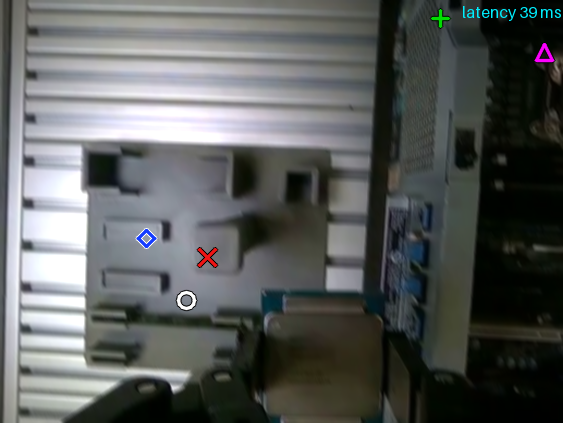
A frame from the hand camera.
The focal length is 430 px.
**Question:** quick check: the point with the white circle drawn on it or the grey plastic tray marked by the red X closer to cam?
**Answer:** The grey plastic tray marked by the red X is in front.

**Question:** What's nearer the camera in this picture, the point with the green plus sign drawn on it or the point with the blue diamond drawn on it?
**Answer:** The point with the green plus sign drawn on it.

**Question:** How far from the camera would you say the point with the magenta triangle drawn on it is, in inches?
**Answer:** The depth is 13.8 inches.

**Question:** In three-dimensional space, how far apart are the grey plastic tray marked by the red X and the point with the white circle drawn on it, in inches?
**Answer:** That's roughly 6.2 inches.

